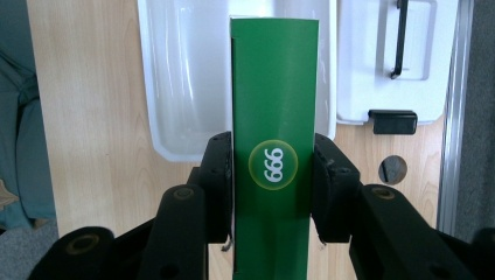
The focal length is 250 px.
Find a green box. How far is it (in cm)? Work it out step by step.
Location: (274, 140)
Edge pixels: (234, 148), (312, 148)
Size in the image = 312 - 234 = 78 px
True size: about 2.6 cm
Distance from the camera = focal length * true size / size in the image = 250 * 2.6 / 78 = 8.3 cm
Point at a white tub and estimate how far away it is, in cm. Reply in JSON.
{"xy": [174, 82], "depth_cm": 34.7}
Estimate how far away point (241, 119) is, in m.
0.084
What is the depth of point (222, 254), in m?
0.394
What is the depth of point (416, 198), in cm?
41.7
